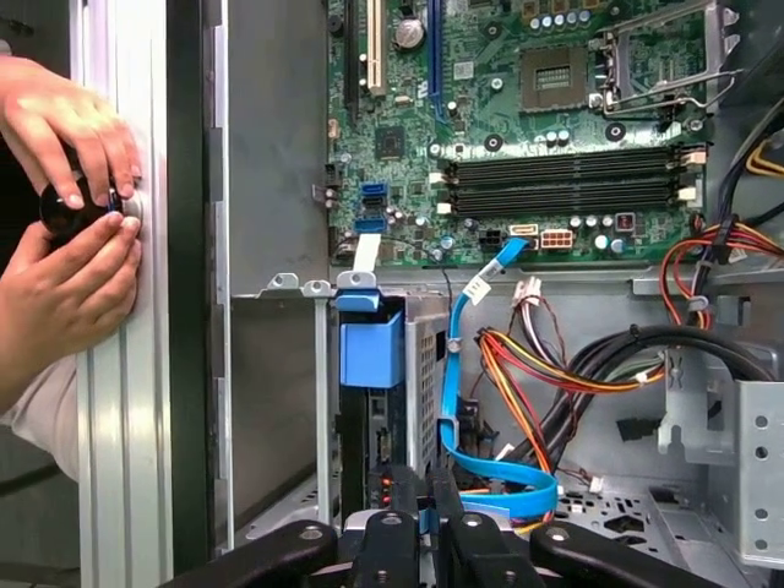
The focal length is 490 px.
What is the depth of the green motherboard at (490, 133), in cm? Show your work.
True size ≈ 24.4 cm
Endpoints: (328, 133), (708, 133)
Size in the image = 708 − 328 = 380 px
Depth = focal length × true size ÷ size in the image = 490 × 24.4 ÷ 380 = 31.5 cm
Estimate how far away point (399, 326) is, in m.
0.206
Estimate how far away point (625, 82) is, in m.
0.291
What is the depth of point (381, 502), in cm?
20.3
